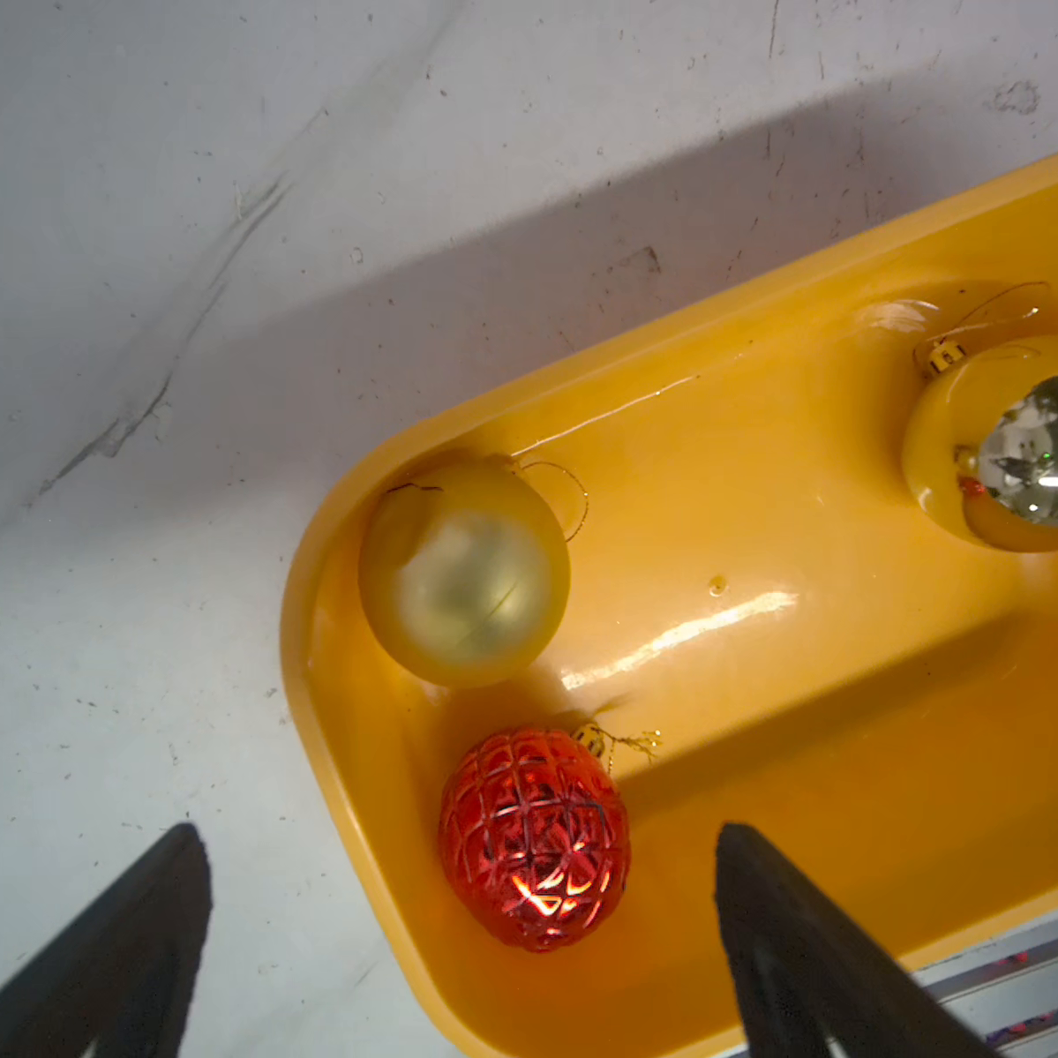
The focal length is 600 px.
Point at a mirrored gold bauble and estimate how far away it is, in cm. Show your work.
Position in the image: (462, 549)
Edge pixels: (361, 595), (567, 554)
Size in pixels = √((567 − 361)² + (595 − 554)²) = 210 px
True size ≈ 5.4 cm
Depth = focal length × true size / size in pixels = 600 × 5.4 / 210 = 15.4 cm
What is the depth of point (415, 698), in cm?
19.4
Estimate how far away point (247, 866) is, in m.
0.207
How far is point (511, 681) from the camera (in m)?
0.200
